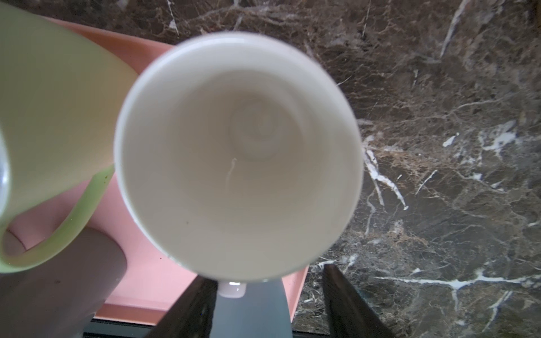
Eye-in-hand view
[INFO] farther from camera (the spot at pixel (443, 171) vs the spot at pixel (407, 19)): The spot at pixel (443, 171).
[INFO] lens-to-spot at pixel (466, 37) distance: 0.144 m.
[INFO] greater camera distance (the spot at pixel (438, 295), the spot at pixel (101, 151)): The spot at pixel (438, 295).
